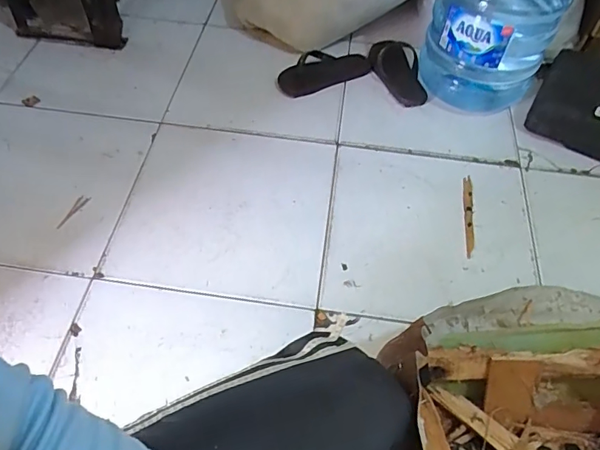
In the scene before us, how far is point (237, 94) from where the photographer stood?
1.118m

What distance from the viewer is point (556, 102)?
1.017 meters

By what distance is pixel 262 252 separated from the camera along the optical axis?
881 millimetres

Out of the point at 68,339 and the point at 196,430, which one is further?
the point at 68,339

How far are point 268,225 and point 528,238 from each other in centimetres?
49.2

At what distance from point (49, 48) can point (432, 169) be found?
0.923 meters

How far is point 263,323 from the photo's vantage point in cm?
80.6

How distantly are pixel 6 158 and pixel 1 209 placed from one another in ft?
0.379

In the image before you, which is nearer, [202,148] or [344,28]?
[202,148]

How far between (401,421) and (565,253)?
61.6cm

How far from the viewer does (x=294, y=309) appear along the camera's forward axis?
32.08 inches

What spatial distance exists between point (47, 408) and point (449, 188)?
83.2 cm

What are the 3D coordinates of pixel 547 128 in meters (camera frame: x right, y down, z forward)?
(0.524, -0.204, 1.017)

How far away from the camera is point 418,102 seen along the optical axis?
1.130m

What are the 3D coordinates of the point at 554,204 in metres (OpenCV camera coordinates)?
(0.515, -0.041, 0.973)

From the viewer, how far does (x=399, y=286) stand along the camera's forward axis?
0.854 m

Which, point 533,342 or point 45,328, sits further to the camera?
point 45,328

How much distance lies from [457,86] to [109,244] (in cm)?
83.1

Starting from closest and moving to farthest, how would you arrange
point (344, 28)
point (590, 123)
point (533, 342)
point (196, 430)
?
point (196, 430) → point (533, 342) → point (590, 123) → point (344, 28)

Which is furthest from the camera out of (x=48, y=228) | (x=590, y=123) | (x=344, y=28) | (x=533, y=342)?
(x=344, y=28)

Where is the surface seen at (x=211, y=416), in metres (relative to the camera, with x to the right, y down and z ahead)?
(-0.078, 0.169, 0.423)

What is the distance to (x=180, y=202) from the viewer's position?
3.019ft

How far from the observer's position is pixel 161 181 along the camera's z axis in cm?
95.5
